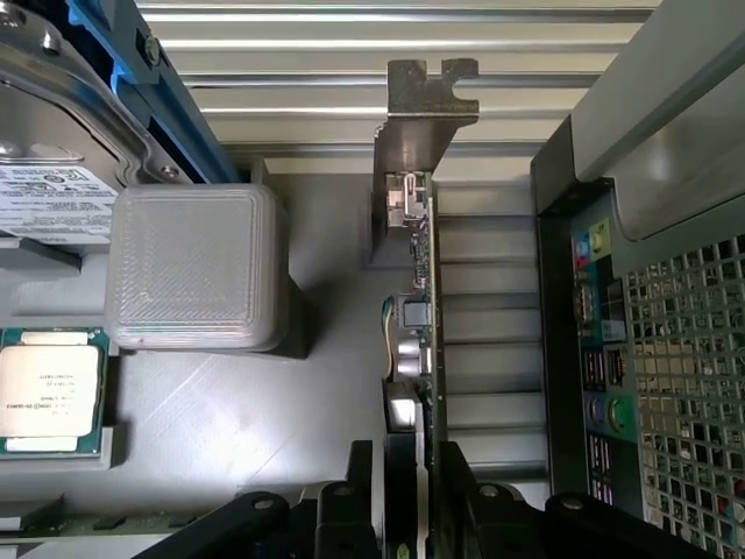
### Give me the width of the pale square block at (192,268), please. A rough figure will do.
3 centimeters

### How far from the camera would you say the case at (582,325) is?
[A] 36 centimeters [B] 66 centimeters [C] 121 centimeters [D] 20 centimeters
[D]

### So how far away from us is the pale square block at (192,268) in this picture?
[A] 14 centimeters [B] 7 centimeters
[B]

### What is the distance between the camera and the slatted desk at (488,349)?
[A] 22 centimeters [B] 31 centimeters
[A]

